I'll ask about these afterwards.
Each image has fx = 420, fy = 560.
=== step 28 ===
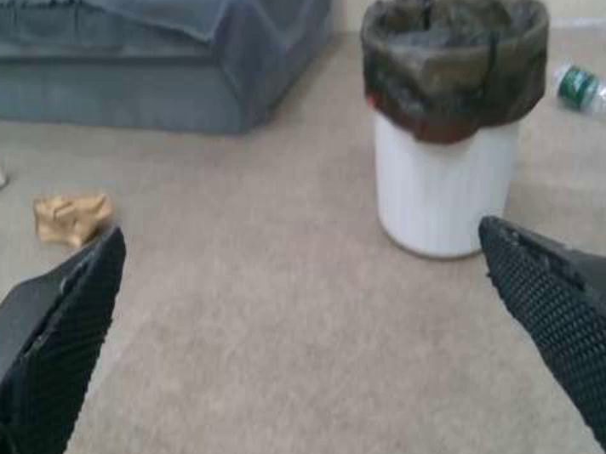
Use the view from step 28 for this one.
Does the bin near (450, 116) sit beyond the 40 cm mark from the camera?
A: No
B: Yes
B
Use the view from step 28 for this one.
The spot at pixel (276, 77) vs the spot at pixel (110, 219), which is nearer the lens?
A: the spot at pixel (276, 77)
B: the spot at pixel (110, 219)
B
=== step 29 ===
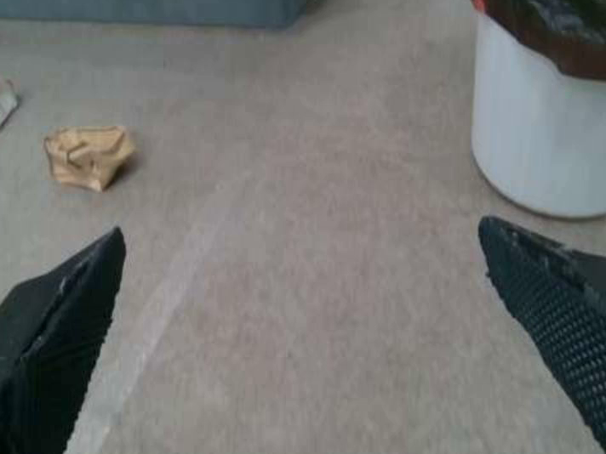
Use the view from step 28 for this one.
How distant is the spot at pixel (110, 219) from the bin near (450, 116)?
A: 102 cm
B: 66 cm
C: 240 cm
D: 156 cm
B
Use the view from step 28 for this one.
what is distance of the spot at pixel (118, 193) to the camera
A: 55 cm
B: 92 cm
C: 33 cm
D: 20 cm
B
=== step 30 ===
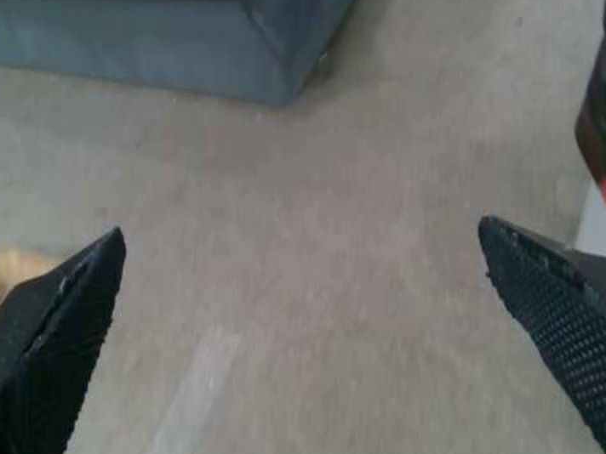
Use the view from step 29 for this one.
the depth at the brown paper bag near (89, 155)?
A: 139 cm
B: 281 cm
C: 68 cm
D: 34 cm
C
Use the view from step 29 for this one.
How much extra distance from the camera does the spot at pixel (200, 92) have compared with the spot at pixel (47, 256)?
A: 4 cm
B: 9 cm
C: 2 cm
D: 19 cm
D
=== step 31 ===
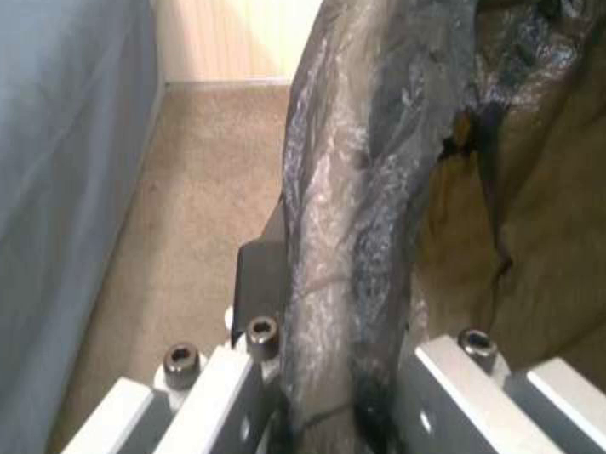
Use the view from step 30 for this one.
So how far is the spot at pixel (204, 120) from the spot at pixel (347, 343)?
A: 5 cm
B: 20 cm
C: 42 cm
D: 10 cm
C
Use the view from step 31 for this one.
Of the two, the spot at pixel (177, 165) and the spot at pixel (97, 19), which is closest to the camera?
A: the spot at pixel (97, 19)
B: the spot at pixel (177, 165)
A
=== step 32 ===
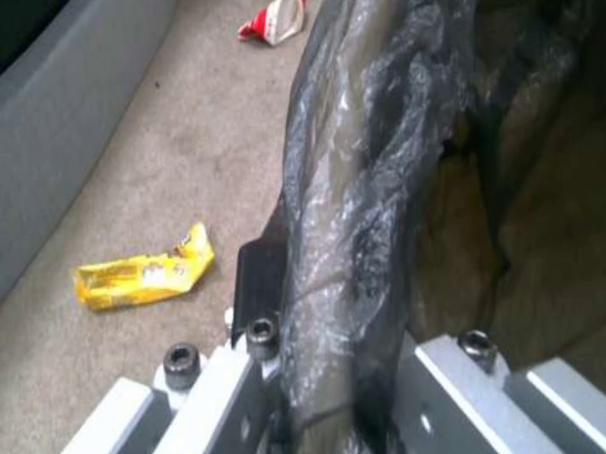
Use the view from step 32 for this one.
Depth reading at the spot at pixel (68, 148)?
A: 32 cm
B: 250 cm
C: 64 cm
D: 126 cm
C
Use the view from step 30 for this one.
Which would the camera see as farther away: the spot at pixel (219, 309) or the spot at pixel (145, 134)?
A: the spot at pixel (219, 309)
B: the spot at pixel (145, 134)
B
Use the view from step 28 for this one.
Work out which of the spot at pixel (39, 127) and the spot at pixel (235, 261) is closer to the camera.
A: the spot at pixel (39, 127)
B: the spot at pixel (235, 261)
B
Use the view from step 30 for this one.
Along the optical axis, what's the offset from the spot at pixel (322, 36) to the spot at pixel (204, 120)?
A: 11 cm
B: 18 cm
A
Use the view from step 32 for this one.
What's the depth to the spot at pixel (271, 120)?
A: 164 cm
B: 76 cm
B
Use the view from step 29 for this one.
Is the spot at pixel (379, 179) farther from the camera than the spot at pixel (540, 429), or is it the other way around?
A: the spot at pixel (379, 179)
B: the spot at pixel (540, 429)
A
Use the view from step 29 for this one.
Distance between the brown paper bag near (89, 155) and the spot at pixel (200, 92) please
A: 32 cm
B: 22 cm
B
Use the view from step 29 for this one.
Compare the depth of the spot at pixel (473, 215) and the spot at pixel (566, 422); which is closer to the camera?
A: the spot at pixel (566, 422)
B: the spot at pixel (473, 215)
A
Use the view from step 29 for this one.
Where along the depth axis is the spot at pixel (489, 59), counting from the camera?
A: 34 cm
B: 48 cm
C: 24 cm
B
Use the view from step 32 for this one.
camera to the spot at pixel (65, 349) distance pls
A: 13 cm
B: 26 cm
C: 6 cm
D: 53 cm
D
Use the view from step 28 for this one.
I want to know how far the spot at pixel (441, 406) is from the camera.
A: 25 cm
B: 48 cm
B
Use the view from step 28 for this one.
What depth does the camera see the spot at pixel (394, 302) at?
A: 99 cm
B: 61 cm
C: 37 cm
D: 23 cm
B
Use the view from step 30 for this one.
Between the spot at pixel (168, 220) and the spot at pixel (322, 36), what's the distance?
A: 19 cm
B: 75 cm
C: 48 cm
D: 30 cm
D
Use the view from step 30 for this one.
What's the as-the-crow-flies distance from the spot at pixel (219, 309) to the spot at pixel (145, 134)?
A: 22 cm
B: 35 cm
B
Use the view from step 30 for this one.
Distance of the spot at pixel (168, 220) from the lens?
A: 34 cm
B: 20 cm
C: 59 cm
C
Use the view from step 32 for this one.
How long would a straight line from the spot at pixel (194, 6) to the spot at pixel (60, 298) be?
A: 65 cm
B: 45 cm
A
